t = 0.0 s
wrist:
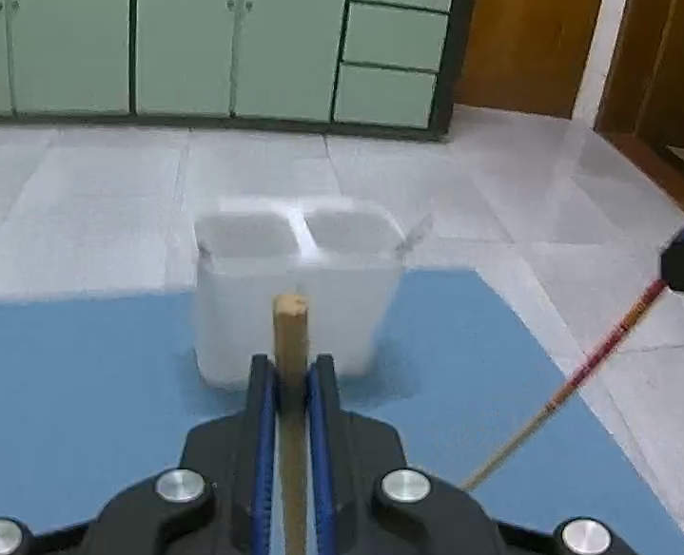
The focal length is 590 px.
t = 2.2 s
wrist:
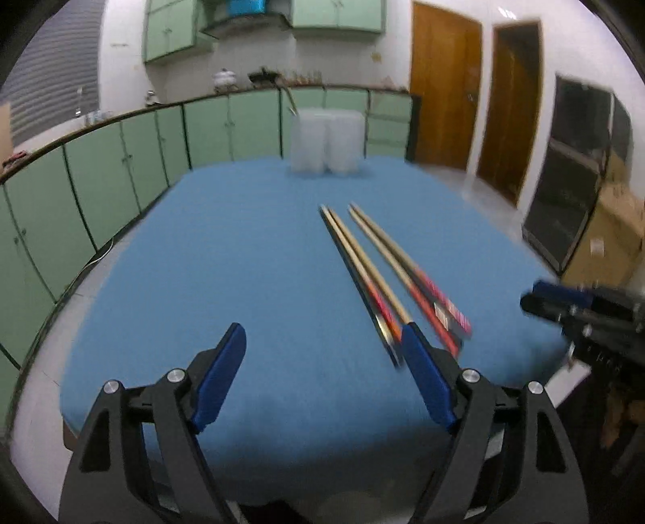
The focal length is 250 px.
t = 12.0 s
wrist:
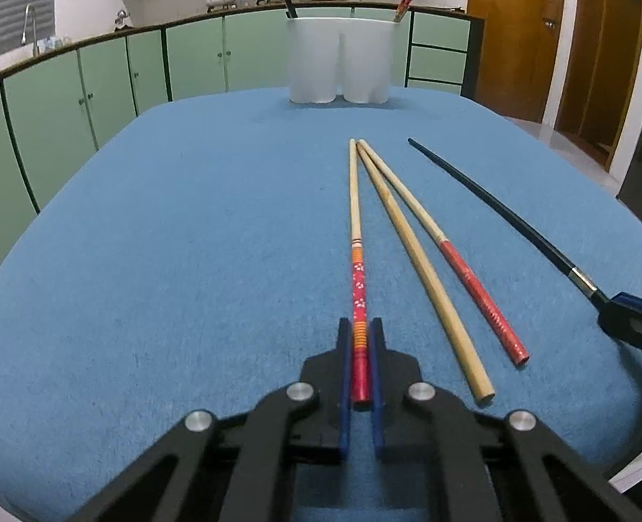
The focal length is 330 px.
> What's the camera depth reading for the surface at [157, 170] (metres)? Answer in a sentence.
The z-distance from the camera to the surface at [157, 170] is 0.3m.
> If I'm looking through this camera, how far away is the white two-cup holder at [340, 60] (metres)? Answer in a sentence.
The distance from the camera to the white two-cup holder at [340, 60] is 0.4m.
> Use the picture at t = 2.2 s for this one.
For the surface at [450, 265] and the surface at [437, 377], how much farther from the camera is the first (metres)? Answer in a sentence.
The range offset of the surface at [450, 265] beyond the surface at [437, 377] is 0.2m.
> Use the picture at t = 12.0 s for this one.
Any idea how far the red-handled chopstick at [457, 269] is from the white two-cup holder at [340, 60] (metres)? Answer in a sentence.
From the red-handled chopstick at [457, 269] to the white two-cup holder at [340, 60] it is 0.4m.
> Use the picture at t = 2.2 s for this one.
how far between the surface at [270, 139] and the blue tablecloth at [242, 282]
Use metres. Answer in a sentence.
The vector from the surface at [270, 139] to the blue tablecloth at [242, 282] has a length of 2.1m.
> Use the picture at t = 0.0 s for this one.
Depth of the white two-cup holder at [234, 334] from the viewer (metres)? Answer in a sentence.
From the lens, the white two-cup holder at [234, 334] is about 0.4m away.
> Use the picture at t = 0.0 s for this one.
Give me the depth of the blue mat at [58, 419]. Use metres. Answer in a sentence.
The blue mat at [58, 419] lies at roughly 0.4m from the camera.
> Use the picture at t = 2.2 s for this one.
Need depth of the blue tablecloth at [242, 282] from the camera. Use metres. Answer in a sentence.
The range from the camera to the blue tablecloth at [242, 282] is 0.2m.
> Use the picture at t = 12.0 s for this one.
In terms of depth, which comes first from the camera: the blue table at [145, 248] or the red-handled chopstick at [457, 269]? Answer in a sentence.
Looking at the blue table at [145, 248] and the red-handled chopstick at [457, 269], what sits nearer the lens is the red-handled chopstick.
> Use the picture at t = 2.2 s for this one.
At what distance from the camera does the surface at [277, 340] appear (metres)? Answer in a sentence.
Judging by eye, the surface at [277, 340] is 0.2m from the camera.
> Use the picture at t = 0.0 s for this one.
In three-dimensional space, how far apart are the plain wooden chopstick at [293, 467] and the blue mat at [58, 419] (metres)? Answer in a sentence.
The 3D distance between the plain wooden chopstick at [293, 467] and the blue mat at [58, 419] comes to 0.3m.
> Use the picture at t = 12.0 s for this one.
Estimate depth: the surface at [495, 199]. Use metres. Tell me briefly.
The surface at [495, 199] sits 0.2m from the camera.
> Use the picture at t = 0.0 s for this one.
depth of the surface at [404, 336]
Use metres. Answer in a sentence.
Seen from the camera, the surface at [404, 336] lies at a depth of 0.5m.
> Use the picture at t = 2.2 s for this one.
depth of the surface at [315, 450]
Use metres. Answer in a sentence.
The distance from the camera to the surface at [315, 450] is 0.1m.
